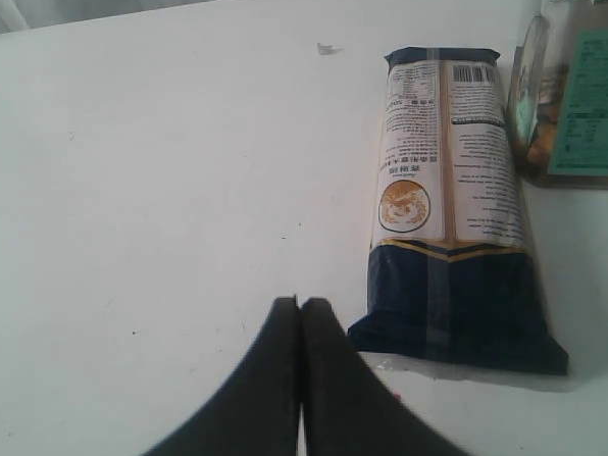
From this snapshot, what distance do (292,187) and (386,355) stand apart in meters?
0.15

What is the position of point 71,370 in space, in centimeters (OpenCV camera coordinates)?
(-12.6, 7.7, 27.7)

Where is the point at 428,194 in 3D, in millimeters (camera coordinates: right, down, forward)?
(72, -20, 291)

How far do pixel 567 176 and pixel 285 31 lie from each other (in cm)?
35.8

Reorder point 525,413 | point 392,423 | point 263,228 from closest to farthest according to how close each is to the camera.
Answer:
point 392,423, point 525,413, point 263,228

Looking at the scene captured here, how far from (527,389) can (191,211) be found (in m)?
0.23

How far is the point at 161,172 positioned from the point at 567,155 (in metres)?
0.29

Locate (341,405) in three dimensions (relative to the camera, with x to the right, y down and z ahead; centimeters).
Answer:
(0.5, 2.6, 7.5)

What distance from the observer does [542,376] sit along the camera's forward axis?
238mm

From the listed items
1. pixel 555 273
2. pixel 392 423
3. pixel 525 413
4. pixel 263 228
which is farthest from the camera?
pixel 263 228

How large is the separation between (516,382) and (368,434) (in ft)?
0.65

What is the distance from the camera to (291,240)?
323 mm

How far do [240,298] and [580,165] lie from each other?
0.712ft

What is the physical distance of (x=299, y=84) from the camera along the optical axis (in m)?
0.46

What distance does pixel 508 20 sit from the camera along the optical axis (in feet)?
1.59

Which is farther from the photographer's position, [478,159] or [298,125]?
[298,125]

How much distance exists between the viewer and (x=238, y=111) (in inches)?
17.60

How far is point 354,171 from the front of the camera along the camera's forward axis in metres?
0.36

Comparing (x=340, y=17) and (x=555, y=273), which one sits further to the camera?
(x=340, y=17)

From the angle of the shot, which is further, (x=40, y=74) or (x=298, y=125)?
(x=40, y=74)

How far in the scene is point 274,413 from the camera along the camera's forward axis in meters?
0.07

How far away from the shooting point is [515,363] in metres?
0.24

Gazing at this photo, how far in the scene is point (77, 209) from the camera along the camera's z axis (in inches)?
14.88
